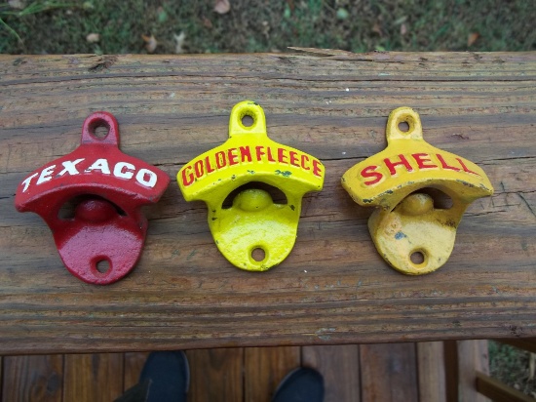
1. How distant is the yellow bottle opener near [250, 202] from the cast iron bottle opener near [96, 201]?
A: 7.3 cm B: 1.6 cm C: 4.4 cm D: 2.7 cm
A: 7.3 cm
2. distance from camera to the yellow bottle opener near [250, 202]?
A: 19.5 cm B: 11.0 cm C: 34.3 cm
C: 34.3 cm
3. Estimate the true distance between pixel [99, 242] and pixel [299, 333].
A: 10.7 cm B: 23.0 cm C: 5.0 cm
A: 10.7 cm
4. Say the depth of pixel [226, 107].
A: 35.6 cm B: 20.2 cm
A: 35.6 cm
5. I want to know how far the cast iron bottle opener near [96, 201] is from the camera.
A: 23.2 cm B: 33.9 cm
B: 33.9 cm
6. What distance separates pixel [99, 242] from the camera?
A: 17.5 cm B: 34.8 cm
B: 34.8 cm
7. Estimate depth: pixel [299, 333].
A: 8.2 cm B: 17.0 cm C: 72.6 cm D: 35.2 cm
D: 35.2 cm
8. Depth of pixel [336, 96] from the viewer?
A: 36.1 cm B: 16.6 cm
A: 36.1 cm
